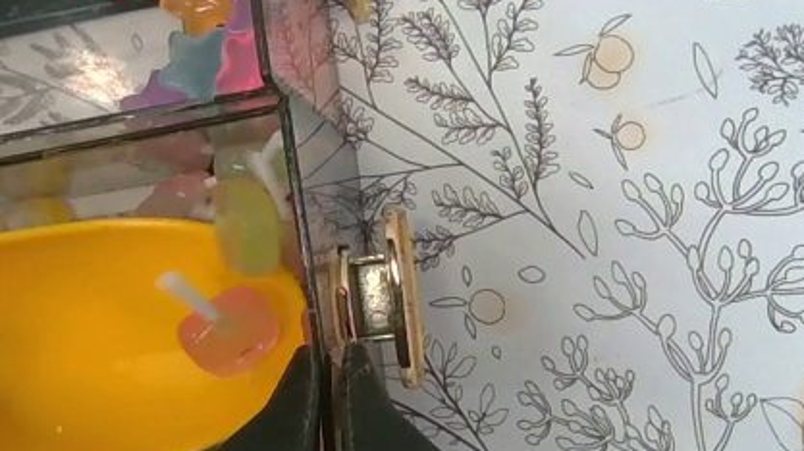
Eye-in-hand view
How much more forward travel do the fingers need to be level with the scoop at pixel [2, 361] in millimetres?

22 mm

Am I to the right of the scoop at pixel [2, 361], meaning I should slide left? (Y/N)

Y

